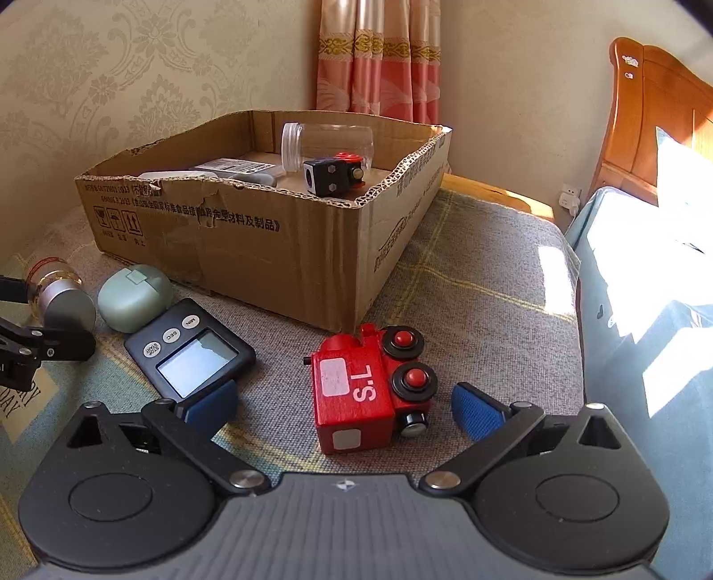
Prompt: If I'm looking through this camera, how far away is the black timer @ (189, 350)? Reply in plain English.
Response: Estimated at 15.9 centimeters.

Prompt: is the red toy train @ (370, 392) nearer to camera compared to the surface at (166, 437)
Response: no

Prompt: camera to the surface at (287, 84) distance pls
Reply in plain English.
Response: Maybe 66.9 centimeters.

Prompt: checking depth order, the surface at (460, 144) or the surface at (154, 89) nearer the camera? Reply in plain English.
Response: The surface at (154, 89), I think.

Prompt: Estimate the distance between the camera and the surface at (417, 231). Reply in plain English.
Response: Depth: 26.8 centimeters.

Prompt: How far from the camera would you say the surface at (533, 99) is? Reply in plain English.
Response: I'd say 93.5 centimeters.

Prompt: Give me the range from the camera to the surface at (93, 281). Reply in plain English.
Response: The surface at (93, 281) sits about 21.4 centimeters away.

